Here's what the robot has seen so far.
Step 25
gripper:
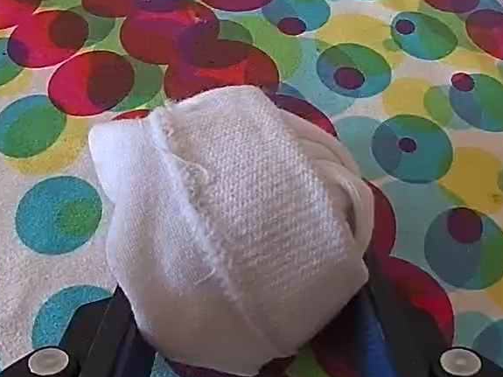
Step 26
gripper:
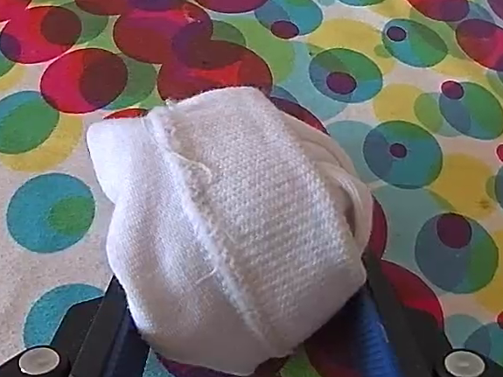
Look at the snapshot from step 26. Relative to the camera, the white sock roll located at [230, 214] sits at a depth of 9cm.
